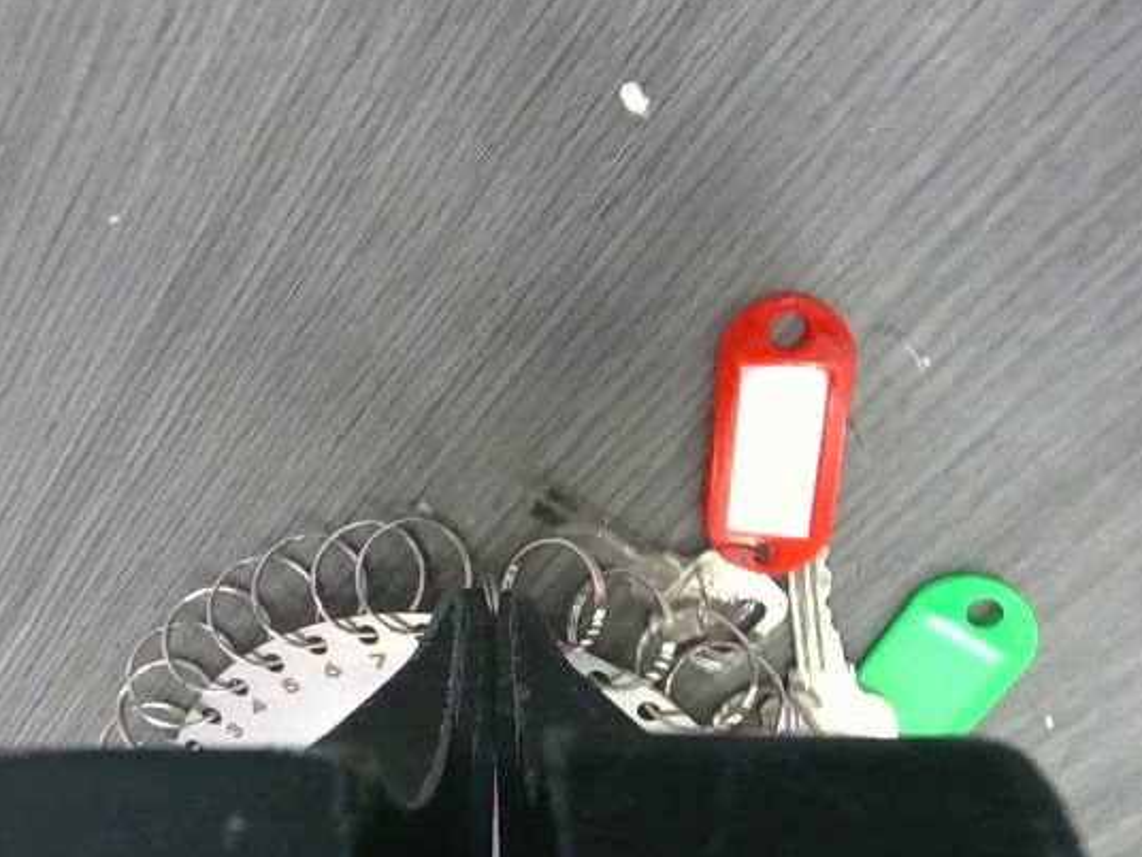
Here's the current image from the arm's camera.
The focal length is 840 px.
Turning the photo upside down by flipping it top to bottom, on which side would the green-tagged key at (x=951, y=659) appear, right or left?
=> Right.
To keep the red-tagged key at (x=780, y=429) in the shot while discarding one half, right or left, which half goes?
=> Left.
